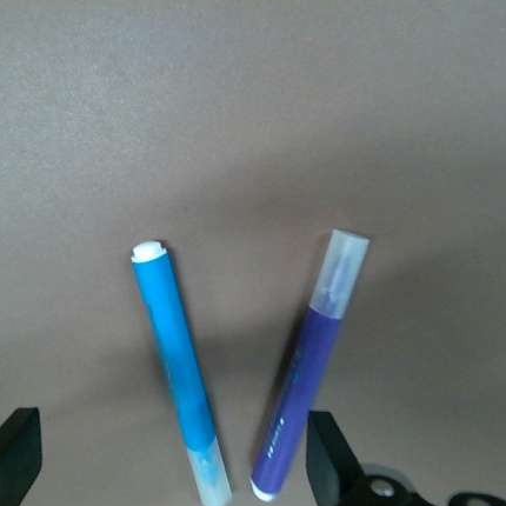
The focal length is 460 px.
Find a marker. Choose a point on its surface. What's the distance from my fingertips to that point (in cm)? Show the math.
Where the fingertips would meet: pixel (178, 421), depth ≈ 16.4 cm
Marker: pixel (343, 260), depth ≈ 19.1 cm
Ahead = object depth - fingertip depth = 19.1 - 16.4 = 2.7 cm
Right of the fingertips ≈ 6.7 cm
Down from the fingertips ≈ -5.8 cm
Total distance = sqrt(ahead^2 + right^2 + down^2) = sqrt(2.7^2 + 6.7^2 + (-5.8)^2) = 9.3 cm
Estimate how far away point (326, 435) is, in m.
0.13
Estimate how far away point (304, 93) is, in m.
0.18
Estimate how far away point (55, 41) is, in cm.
18.5
